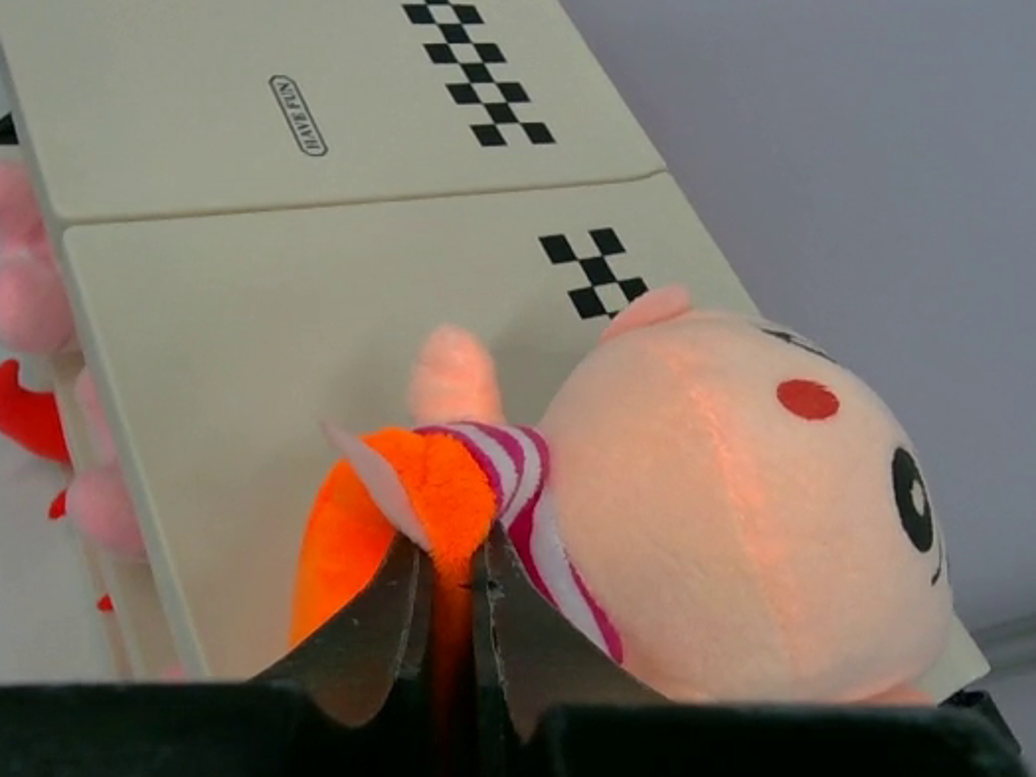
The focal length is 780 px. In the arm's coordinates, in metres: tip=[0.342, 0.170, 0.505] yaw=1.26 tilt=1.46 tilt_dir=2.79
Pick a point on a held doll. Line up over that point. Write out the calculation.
Held doll: pixel (736, 522)
Where the gripper would land: (457, 534)
Gap right in the image: about 0.054 m
Gap up in the image: about 0.005 m
Image right, in the arm's axes = (cos(yaw), sin(yaw)) = (cos(1.26), sin(1.26)) = (0.306, 0.952)
Image up, in the arm's axes = (-sin(yaw), cos(yaw)) = (-0.952, 0.306)
Move = gap right * image right + gap up * image up = 0.054 * (0.306, 0.952) + 0.005 * (-0.952, 0.306) = (0.012, 0.053) m
Target = tip + move = (0.342, 0.170) + (0.012, 0.053) = (0.354, 0.223) m
Distance to move = sqrt(0.012^2 + 0.053^2) = 0.054 m
Lined up to begin with (within 0.02 m)? 0.054 >= 0.02, so no
